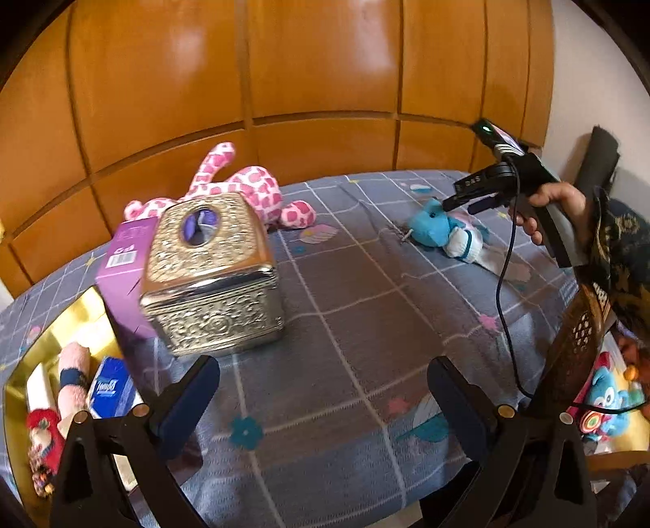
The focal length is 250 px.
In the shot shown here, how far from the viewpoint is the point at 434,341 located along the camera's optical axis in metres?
0.244

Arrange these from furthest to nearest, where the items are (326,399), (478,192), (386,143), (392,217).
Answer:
(386,143) > (392,217) > (478,192) > (326,399)

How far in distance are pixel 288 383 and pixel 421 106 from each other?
73.4 cm

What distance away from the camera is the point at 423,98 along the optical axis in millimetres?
515

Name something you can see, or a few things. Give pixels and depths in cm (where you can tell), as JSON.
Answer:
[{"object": "gold tray", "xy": [73, 325]}, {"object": "blue tissue pack", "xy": [110, 390]}, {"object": "blue toy", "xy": [609, 402]}, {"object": "wooden headboard", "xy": [284, 81], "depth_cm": 39.7}, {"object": "purple carton", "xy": [122, 268], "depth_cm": 18.7}, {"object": "silver embossed tissue box", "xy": [211, 280], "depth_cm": 17.1}]

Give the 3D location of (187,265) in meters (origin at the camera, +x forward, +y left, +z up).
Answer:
(0.175, 0.105, 0.014)

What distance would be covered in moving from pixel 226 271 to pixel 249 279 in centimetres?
1.9

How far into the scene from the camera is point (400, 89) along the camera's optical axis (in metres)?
0.484

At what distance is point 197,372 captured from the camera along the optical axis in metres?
0.087

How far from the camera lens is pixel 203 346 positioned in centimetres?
20.6

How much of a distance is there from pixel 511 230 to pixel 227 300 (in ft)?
1.838

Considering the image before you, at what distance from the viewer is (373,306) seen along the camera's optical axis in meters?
0.285

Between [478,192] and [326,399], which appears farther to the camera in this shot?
[478,192]

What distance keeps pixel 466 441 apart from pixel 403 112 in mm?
716

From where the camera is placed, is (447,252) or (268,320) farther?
(447,252)

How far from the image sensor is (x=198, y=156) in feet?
1.428

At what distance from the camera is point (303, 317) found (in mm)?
271

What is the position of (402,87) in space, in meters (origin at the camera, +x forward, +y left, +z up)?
(0.478, -0.210, 0.512)
